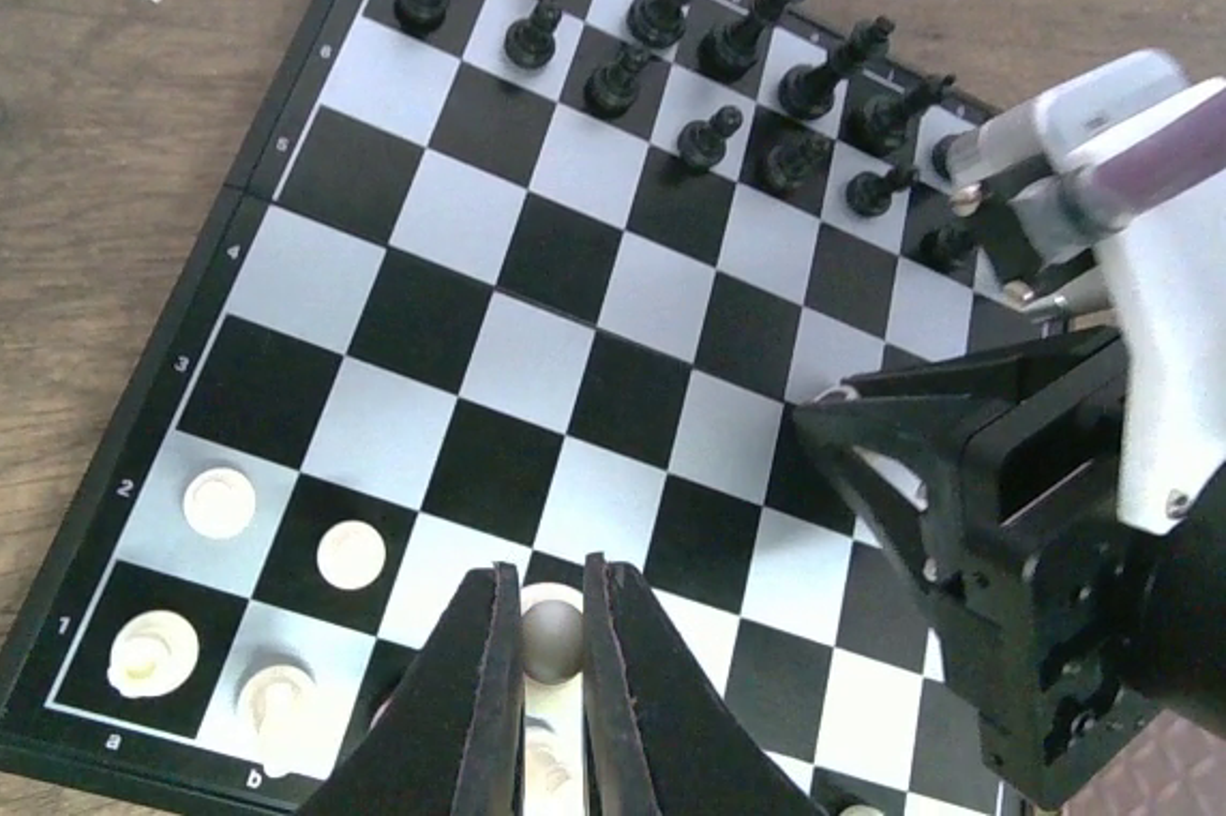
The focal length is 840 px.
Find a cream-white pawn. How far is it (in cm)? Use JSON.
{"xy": [157, 645], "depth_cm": 18.2}
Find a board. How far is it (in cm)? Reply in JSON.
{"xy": [466, 324], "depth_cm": 23.1}
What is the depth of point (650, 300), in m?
0.249
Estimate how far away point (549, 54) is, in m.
0.255
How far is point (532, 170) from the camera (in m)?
0.249
